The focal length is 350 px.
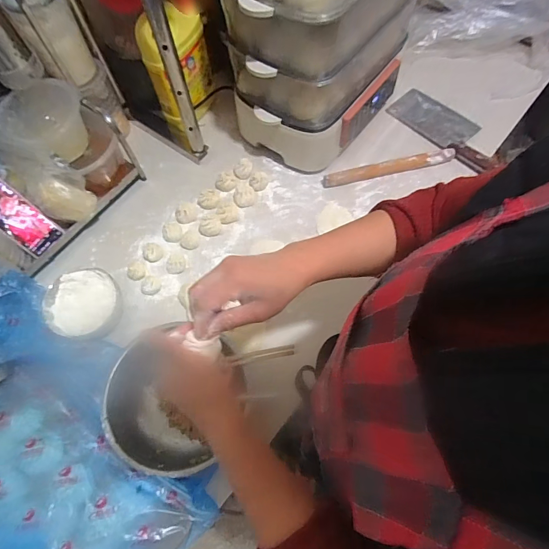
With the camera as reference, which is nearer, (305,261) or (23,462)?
(305,261)

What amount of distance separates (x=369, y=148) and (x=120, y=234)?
58.1 cm

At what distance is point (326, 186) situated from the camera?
2.642 ft

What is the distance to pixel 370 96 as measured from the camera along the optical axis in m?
0.773

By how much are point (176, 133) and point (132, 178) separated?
19.1cm

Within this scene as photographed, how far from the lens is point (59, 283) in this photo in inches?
26.50

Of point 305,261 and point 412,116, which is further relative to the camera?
point 412,116

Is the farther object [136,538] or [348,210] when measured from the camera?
[348,210]

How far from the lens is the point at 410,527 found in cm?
17.9

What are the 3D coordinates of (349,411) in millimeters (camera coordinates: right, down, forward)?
(53, 98, 239)

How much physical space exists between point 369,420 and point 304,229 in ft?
1.910

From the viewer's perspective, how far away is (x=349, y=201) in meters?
0.797

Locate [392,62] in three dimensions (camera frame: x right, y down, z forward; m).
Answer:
(0.246, -0.431, 0.814)

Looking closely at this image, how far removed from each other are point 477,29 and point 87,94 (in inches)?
34.30

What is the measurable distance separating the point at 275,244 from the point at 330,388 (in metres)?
0.524

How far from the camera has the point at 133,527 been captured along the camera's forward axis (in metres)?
0.487

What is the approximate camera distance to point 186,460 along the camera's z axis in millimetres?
526

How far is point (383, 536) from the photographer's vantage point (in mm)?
195

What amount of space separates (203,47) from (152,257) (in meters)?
0.490

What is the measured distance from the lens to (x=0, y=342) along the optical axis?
602 mm

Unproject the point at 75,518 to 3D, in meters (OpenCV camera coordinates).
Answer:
(-0.307, 0.379, 0.497)

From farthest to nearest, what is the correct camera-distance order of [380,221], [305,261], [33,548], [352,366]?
[33,548]
[380,221]
[305,261]
[352,366]

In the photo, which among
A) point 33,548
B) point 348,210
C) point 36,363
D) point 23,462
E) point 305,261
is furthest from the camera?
point 348,210
